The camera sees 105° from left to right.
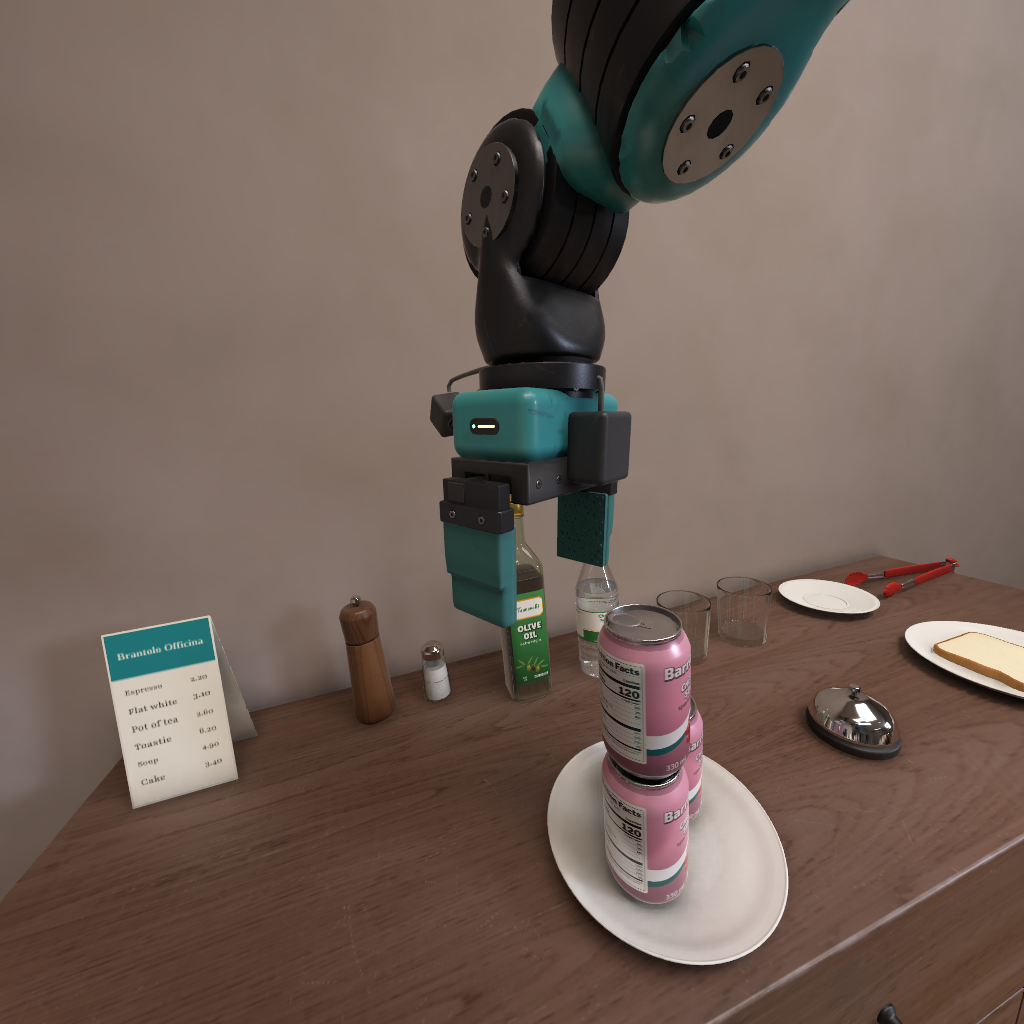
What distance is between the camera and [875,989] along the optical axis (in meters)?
0.334

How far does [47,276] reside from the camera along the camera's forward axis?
447 millimetres

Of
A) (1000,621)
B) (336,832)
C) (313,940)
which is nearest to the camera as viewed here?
(313,940)

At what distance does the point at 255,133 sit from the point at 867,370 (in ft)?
3.740

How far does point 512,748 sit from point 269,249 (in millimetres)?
699

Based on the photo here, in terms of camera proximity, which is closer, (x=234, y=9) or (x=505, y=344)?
(x=505, y=344)

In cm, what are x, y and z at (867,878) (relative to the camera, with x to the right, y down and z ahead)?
(29.0, 29.9, 32.0)

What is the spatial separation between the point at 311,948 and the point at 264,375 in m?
0.594

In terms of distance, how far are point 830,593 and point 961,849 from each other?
51.7 cm

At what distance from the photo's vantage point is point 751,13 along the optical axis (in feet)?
0.369

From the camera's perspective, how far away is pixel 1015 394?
0.999m

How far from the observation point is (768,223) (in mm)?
705

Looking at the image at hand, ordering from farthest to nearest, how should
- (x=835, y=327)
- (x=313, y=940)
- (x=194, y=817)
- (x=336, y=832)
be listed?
(x=835, y=327) > (x=194, y=817) > (x=336, y=832) > (x=313, y=940)

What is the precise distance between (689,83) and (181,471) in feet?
2.082

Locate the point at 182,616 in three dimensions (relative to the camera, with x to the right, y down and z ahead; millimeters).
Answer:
(-459, 146, 548)

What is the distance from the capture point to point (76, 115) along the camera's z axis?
43.1cm

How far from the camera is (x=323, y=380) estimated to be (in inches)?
21.49

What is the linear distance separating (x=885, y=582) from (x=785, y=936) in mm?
794

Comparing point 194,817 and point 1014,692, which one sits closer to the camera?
point 194,817

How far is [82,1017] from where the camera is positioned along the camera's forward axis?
0.281 metres

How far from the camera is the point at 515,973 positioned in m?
0.283

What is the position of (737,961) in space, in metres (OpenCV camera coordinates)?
(0.160, 0.320, 0.279)

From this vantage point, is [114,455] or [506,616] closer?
[506,616]
